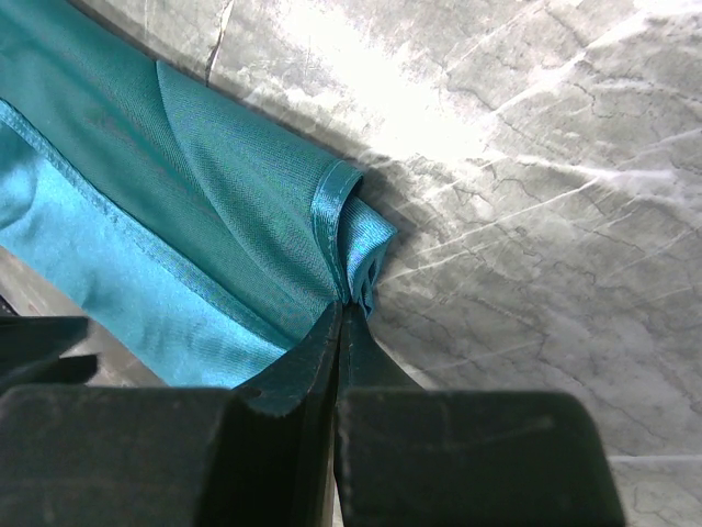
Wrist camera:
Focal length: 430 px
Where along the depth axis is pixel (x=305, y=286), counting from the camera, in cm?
The depth of pixel (x=305, y=286) is 14.6 centimeters.
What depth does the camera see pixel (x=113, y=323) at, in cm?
From the lens, pixel (x=113, y=323) is about 22.4 centimeters away.
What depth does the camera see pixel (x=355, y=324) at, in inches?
Looking through the camera, pixel (x=355, y=324) is about 4.7 inches away.
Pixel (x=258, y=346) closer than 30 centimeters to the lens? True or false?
true
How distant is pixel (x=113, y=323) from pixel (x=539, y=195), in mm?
In the real scene, pixel (x=539, y=195) and pixel (x=113, y=323) are separated by 215 millimeters, point to point.
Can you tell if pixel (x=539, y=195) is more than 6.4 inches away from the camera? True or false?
false
